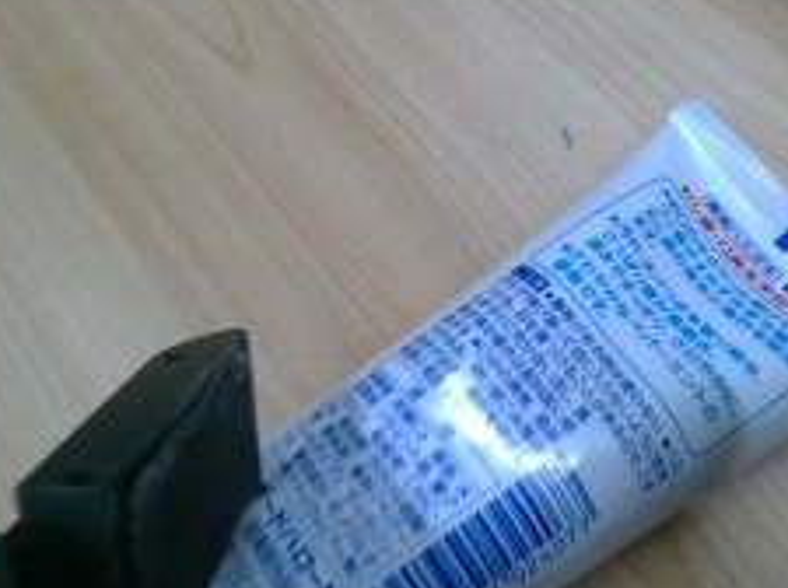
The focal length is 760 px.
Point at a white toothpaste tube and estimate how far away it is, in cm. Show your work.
Pixel: (600, 379)
Endpoints: (410, 333), (576, 575)
Size in the image = √((576 - 410)² + (575 - 333)²) = 293 px
Real size ≈ 4.3 cm
Distance = focal length × real size / size in the image = 760 × 4.3 / 293 = 11.2 cm
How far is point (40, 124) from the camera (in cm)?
16.8
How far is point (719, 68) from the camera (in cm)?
15.5
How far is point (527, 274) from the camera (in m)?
0.120
